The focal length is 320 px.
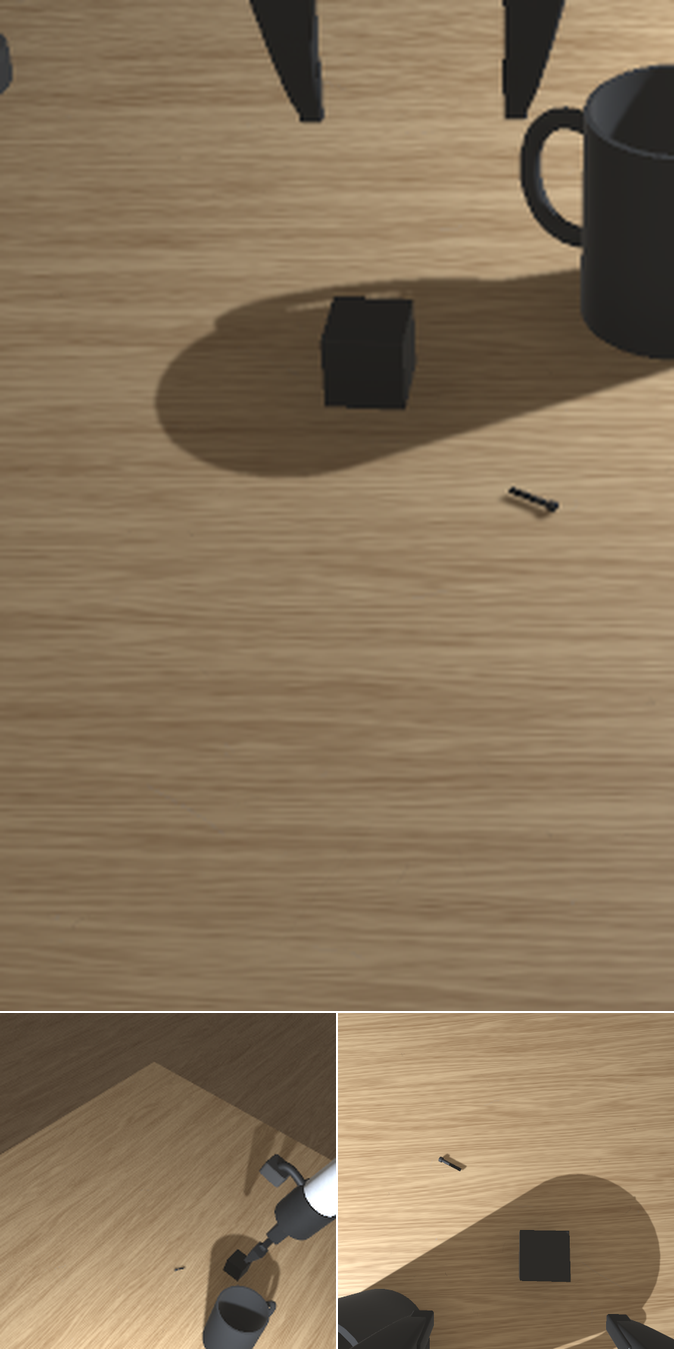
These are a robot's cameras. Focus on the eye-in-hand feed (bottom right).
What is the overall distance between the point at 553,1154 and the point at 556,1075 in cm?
7.5

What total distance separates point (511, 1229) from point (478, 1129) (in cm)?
9.3

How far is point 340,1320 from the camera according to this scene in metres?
0.162

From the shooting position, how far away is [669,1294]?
0.825ft

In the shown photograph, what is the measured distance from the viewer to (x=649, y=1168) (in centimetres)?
27.3

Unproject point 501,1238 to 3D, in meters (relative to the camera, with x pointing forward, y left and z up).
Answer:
(0.263, 0.004, -0.047)

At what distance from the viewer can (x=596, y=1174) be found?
0.273 m

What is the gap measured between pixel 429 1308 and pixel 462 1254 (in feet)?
0.162

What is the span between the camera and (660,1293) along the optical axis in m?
0.252

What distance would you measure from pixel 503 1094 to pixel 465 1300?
0.181 m

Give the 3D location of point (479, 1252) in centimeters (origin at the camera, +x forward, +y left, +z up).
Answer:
(26.1, 2.2, -5.9)

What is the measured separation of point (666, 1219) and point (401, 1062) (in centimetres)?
27.5

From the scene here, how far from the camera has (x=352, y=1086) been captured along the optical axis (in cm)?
29.6

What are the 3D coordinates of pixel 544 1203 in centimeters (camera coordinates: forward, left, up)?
(26.9, -3.3, -1.9)

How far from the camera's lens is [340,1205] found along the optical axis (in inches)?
10.71

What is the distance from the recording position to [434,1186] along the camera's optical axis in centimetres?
27.4

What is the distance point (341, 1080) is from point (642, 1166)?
0.286m

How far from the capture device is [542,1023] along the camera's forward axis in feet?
1.003
